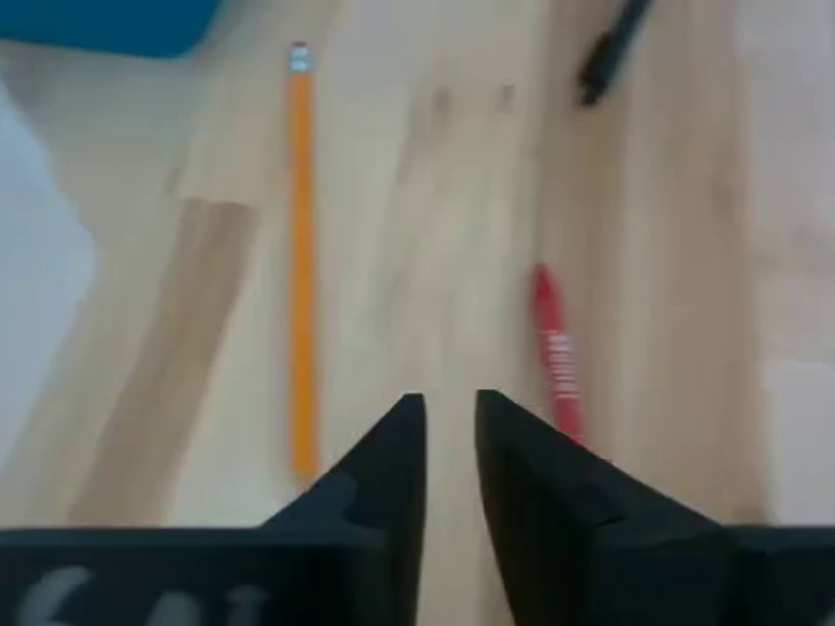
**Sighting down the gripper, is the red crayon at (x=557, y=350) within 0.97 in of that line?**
No.

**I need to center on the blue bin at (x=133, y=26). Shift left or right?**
Left.

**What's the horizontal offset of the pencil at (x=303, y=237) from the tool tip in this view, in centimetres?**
Left 4.3 cm.

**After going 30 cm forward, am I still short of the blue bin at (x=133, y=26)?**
No.

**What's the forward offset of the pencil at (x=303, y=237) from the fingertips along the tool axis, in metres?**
Roughly 0.101 m.

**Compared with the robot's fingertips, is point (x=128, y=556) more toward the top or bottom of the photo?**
Bottom.

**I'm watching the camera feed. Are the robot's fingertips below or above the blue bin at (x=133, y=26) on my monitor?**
Below.

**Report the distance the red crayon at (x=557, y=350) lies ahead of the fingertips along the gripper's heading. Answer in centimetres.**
Roughly 7.2 cm.

